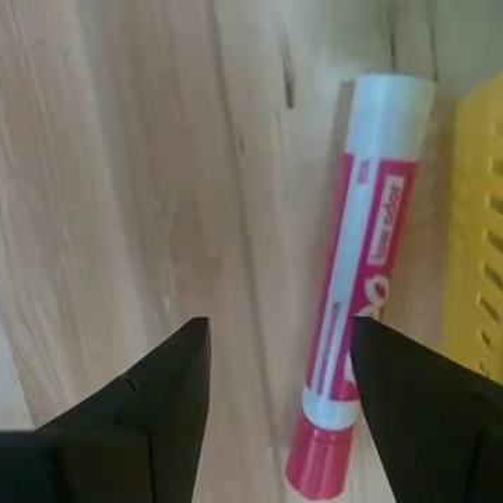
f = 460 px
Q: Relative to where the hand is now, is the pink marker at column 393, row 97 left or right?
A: For the pink marker at column 393, row 97, it's right.
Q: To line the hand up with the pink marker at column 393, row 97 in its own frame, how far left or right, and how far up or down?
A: Shift 24 mm right and 53 mm up.
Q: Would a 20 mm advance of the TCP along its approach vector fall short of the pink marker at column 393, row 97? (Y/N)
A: N
